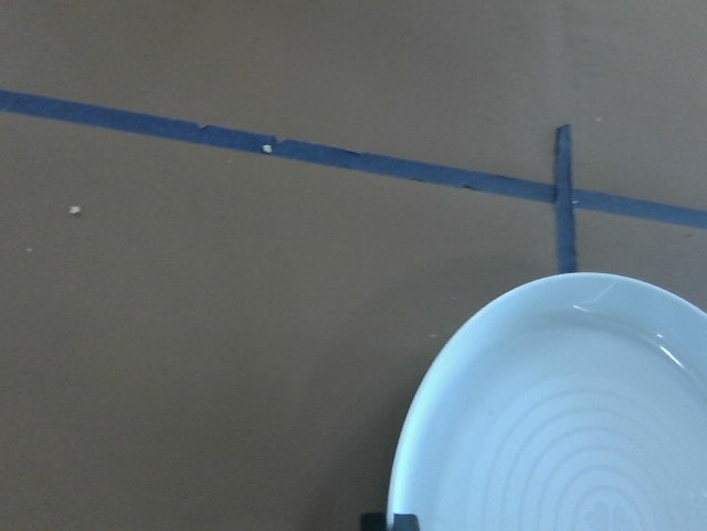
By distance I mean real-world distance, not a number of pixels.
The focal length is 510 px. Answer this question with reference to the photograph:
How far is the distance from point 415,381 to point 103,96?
174mm

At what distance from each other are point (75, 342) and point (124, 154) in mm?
77

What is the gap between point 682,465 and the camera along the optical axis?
0.673ft

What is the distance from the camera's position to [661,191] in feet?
0.837

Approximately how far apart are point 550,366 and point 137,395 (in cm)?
15.4

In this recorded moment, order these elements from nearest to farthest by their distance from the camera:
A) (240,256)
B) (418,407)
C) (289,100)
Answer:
1. (418,407)
2. (240,256)
3. (289,100)

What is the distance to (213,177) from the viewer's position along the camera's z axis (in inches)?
8.37

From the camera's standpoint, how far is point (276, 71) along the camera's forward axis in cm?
23.5

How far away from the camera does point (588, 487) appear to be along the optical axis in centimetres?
19.5

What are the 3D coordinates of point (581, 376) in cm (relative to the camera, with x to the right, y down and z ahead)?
(9.0, 4.3, 20.3)

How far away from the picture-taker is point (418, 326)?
0.209 m

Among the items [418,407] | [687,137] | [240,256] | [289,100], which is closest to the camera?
[418,407]

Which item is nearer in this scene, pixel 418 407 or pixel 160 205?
pixel 418 407

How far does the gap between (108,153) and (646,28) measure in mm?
293

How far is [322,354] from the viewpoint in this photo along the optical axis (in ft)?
0.649

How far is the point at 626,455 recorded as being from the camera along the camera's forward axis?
0.201 meters

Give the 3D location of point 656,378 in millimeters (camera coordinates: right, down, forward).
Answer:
(124, 45, 211)

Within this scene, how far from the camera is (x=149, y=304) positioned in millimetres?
192

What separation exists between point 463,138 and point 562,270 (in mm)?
76

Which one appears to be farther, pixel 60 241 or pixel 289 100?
pixel 289 100

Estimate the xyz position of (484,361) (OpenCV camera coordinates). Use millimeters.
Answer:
(48, 34, 190)

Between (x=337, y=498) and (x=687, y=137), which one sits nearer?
(x=337, y=498)

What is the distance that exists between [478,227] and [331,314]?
78 mm
